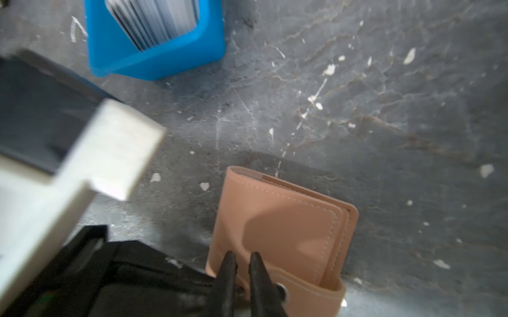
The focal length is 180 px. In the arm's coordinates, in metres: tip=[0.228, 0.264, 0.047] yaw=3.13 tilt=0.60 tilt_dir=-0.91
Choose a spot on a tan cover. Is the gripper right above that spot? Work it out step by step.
Tan cover: pixel (280, 224)
Going straight down, the gripper lands at: (251, 247)
Gap right in the image ≈ 0.018 m
Gap up in the image ≈ 0.015 m
Image right, in the arm's axes = (cos(yaw), sin(yaw)) = (cos(3.13), sin(3.13)) = (-1.000, 0.012)
Image up, in the arm's axes = (-sin(yaw), cos(yaw)) = (-0.012, -1.000)
Move = gap right × image right + gap up × image up = 0.018 × (-1.000, 0.012) + 0.015 × (-0.012, -1.000) = (-0.018, -0.015) m
Target = tip + move = (0.228, 0.264) + (-0.018, -0.015) = (0.210, 0.249) m
Length of the move = √((-0.018)² + (-0.015)²) = 0.023 m
Lined up (within 0.02 m)? 0.023 ≥ 0.02, so no
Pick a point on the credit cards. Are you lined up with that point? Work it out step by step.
Credit cards: pixel (153, 19)
Going straight down, the gripper lands at: (251, 247)
Gap right in the image ≈ -0.059 m
Gap up in the image ≈ 0.133 m
Image right, in the arm's axes = (cos(yaw), sin(yaw)) = (cos(3.13), sin(3.13)) = (-1.000, 0.012)
Image up, in the arm's axes = (-sin(yaw), cos(yaw)) = (-0.012, -1.000)
Move = gap right × image right + gap up × image up = -0.059 × (-1.000, 0.012) + 0.133 × (-0.012, -1.000) = (0.057, -0.134) m
Target = tip + move = (0.228, 0.264) + (0.057, -0.134) = (0.285, 0.130) m
Length of the move = √(0.057² + (-0.134)²) = 0.146 m
Lined up (within 0.02 m)? 0.146 ≥ 0.02, so no
